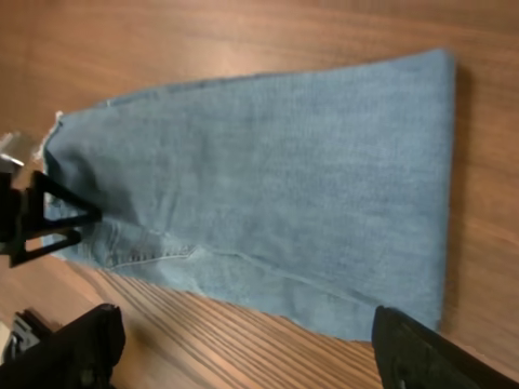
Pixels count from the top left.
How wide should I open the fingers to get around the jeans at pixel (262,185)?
Width-wise, the jeans at pixel (262,185) comes in at 23.6 cm.
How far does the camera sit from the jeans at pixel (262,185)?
The jeans at pixel (262,185) lies at roughly 34.2 cm from the camera.
